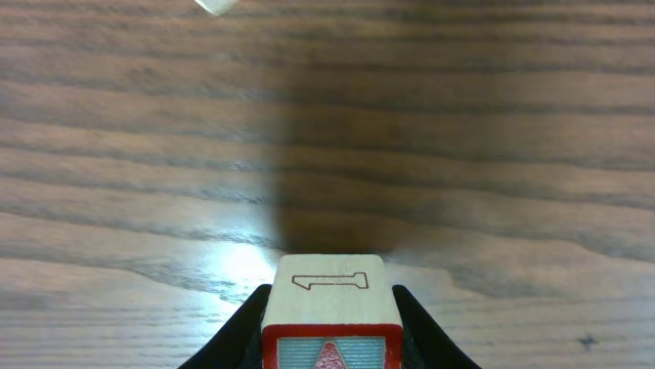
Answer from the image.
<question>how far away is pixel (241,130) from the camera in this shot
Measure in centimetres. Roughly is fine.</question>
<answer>Looks like 11cm.</answer>
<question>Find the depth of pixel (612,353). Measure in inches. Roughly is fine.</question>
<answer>Roughly 5in from the viewpoint.</answer>
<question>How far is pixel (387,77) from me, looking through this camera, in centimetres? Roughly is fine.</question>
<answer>Pixel (387,77) sits about 10cm away.</answer>
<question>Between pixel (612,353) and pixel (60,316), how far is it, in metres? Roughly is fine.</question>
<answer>Roughly 0.20m.</answer>
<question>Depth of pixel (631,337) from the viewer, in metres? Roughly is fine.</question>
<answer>I'd estimate 0.11m.</answer>
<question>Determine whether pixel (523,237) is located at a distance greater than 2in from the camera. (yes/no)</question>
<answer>Yes</answer>
